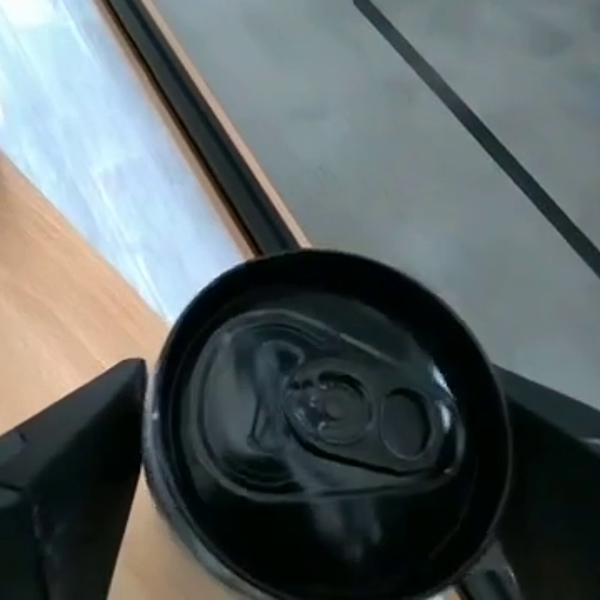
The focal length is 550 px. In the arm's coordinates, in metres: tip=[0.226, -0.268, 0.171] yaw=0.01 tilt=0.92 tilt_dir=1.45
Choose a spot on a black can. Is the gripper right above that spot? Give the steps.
Black can: at (325, 425)
Going straight down, the gripper lands at: (297, 393)
Error right in the picture: about -0.002 m
Error up in the picture: about -0.014 m
Picture right, in the arm's axes = (cos(yaw), sin(yaw)) = (cos(0.01), sin(0.01)) = (1.000, 0.010)
Picture up, in the arm's axes = (-sin(yaw), cos(yaw)) = (-0.010, 1.000)
Move = error right * picture right + error up * picture up = -0.002 * (1.000, 0.010) + (-0.014) * (-0.010, 1.000) = (-0.002, -0.014) m
Target = tip + move = (0.226, -0.268) + (-0.002, -0.014) = (0.224, -0.282) m
Length of the move = sqrt((-0.002)^2 + (-0.014)^2) = 0.014 m
Lined up (within 0.02 m)? 0.014 < 0.02, so yes
